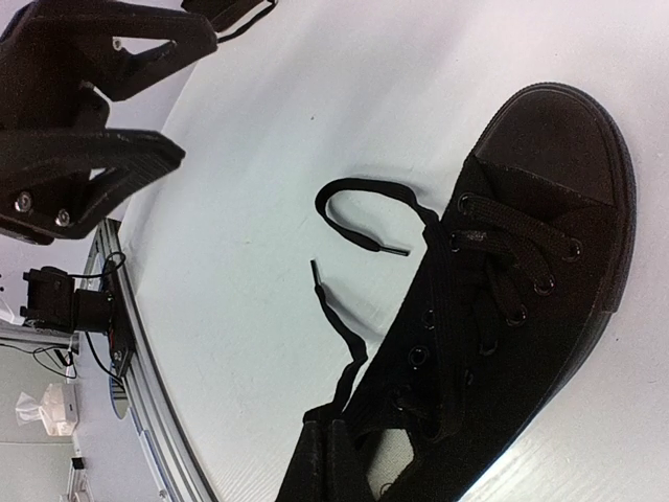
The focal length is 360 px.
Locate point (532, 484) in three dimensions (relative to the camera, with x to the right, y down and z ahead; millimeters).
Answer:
(101, 115, 132)

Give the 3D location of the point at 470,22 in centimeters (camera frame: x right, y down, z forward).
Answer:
(9.8, -15.6, 19.8)

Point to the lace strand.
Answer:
(347, 336)

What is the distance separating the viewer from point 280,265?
0.274 metres

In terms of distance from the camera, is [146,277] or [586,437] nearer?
[586,437]

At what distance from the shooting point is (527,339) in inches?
4.80

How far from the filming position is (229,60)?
16.34 inches

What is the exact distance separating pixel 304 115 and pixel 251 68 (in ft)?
0.459

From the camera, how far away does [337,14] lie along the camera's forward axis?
0.291 meters

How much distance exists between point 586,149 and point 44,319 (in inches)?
21.39

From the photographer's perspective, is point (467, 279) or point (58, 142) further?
point (467, 279)

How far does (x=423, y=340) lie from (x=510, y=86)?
154mm

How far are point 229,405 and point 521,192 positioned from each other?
277mm

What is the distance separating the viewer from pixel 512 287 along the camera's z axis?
12.4 centimetres

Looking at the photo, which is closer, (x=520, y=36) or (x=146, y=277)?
(x=520, y=36)

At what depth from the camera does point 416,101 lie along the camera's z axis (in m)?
0.218

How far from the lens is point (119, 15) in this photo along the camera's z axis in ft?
0.306

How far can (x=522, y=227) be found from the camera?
0.399ft
